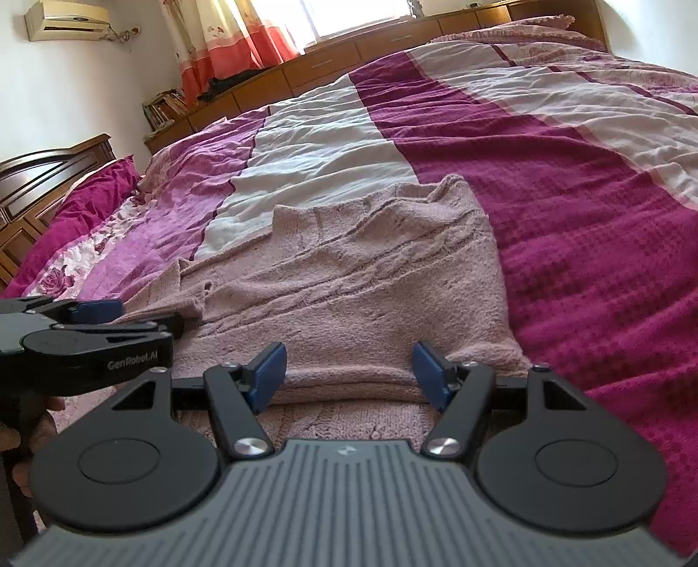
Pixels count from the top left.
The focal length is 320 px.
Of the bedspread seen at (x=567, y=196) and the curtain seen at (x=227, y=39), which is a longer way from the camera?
The more distant is the curtain.
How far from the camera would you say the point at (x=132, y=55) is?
About 72.4in.
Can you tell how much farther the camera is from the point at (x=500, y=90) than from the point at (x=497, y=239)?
Roughly 10.0in.
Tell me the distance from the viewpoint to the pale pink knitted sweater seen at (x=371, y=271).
Close to 8.1in.
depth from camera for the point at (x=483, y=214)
7.8in.
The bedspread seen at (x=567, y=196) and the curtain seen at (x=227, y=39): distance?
Best guess: 100.8in.
